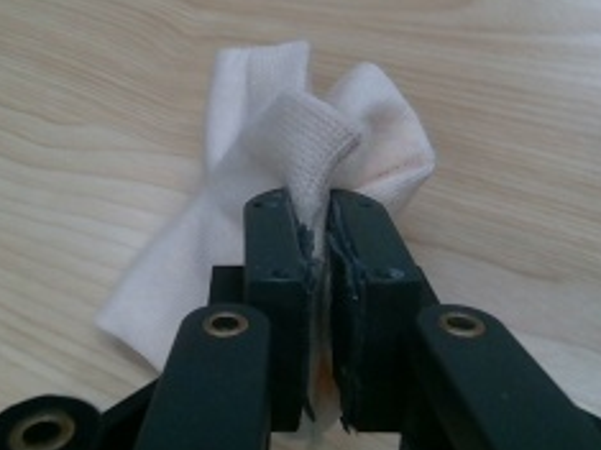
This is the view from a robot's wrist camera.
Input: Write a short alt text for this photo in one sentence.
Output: A dark robotic gripper pinches a crumpled piece of white fabric above a pale wood-grain surface.
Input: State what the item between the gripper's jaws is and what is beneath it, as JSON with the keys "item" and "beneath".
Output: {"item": "white fabric", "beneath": "pale wood-grain surface"}
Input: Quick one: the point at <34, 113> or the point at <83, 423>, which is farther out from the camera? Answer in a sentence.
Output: Of the point at <83, 423> and the point at <34, 113>, the one farther from the camera is the point at <34, 113>.
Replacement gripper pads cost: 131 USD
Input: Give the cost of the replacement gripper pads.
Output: 131 USD
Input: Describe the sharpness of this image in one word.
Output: Soft
